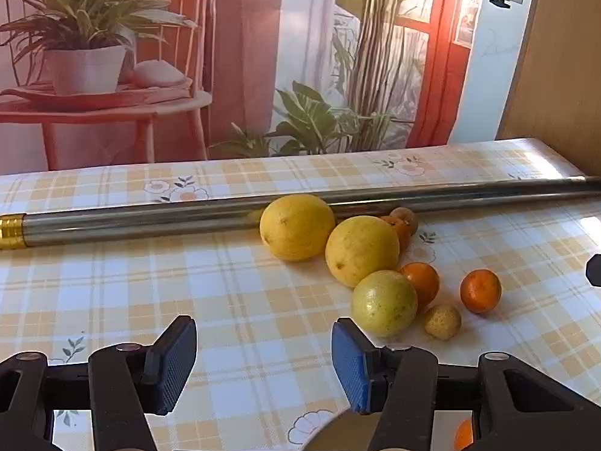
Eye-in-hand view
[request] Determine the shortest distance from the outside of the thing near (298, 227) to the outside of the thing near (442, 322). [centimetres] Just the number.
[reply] 9.6
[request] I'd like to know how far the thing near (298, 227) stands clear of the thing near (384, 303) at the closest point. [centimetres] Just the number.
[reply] 5.4
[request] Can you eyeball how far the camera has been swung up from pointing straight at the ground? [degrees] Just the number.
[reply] 54
